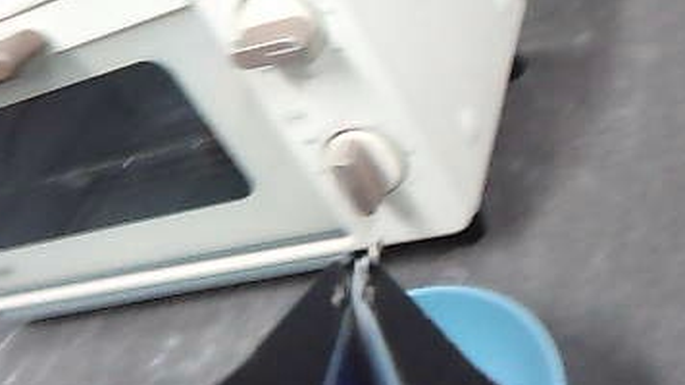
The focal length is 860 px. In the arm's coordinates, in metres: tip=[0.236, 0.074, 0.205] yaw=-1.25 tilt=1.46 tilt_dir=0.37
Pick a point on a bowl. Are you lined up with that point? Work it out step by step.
Bowl: pixel (505, 353)
Where the gripper would land if lowered vertically: below the picture
Gap right in the picture ≈ -0.006 m
Gap up in the picture ≈ 0.132 m
Picture right, in the arm's axes = (cos(yaw), sin(yaw)) = (cos(-1.25), sin(-1.25)) = (0.315, -0.949)
Picture up, in the arm's axes = (-sin(yaw), cos(yaw)) = (0.949, 0.315)
Move = gap right × picture right + gap up × picture up = -0.006 × (0.315, -0.949) + 0.132 × (0.949, 0.315) = (0.123, 0.047) m
Target = tip + move = (0.236, 0.074) + (0.123, 0.047) = (0.359, 0.121) m
Length of the move = √(0.123² + 0.047²) = 0.132 m
Lined up (within 0.02 m)? 0.132 ≥ 0.02, so no
